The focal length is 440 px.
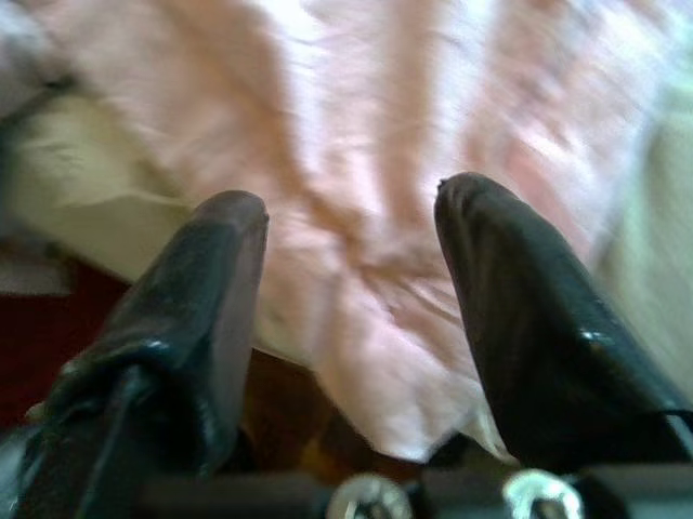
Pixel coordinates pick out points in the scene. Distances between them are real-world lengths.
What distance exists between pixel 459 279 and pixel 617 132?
100mm

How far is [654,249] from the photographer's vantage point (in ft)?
0.467

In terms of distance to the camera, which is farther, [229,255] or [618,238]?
[618,238]

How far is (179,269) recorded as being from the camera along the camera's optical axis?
6.3cm

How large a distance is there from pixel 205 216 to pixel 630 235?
0.140m

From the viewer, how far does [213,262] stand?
0.212ft

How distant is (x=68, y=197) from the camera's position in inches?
7.93

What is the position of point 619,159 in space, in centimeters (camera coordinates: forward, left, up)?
(14.4, -9.4, 3.3)

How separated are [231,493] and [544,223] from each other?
6.0 cm

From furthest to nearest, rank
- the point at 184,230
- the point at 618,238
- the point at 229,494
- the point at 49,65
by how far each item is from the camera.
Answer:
the point at 49,65 → the point at 618,238 → the point at 184,230 → the point at 229,494

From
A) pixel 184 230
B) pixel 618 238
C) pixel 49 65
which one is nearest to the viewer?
pixel 184 230

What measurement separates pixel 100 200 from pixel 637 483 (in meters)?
0.214

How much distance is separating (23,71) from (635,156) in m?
0.250

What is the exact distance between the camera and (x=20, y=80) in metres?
0.193

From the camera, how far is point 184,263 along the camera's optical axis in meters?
0.064

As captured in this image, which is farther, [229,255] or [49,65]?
[49,65]

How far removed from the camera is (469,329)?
8.3 cm

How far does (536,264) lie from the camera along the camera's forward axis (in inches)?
2.48

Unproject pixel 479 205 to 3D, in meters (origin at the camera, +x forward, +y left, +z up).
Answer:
(0.080, -0.026, 0.009)

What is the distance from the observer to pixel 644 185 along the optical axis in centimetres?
14.4

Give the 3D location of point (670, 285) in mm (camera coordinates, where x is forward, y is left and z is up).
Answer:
(140, -108, -10)

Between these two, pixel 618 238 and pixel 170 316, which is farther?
pixel 618 238
